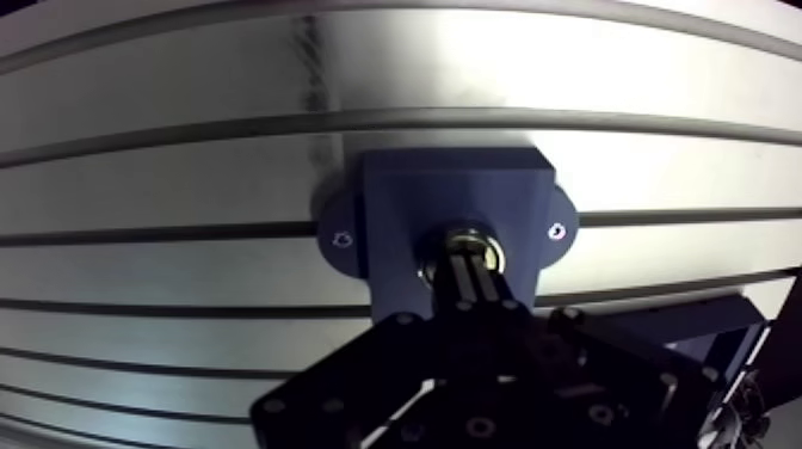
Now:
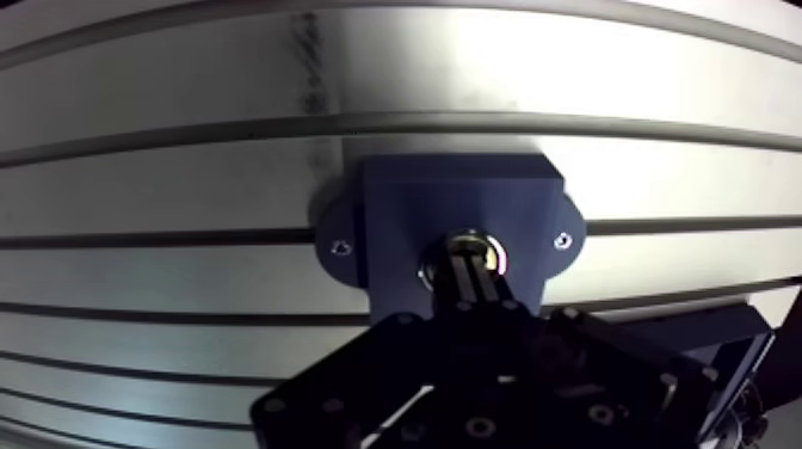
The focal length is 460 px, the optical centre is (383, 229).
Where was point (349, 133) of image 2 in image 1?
[349, 129]
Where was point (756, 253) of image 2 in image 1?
[749, 245]
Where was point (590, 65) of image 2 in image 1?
[579, 61]
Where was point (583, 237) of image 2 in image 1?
[575, 228]
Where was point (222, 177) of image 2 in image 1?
[226, 173]
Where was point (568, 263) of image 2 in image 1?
[562, 253]
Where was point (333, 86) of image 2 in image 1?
[332, 85]
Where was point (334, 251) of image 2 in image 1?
[336, 242]
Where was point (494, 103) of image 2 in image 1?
[487, 99]
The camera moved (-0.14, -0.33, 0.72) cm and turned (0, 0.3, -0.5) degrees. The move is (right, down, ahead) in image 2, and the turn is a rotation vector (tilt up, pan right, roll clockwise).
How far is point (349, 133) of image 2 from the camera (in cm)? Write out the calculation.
Match in image 1: (349, 129)
Lens distortion: small
Without the rotation = (349, 129) rotated by (0, -0.3, 0.5) degrees = (347, 129)
Parallax in y = 129 - 133 = -4 px, too small to triangulate
Estimated depth ≈ 17.7 cm
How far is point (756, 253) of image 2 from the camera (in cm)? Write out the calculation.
Match in image 1: (749, 245)
Lens distortion: too large to triangulate
Estimated depth ≈ 21.1 cm
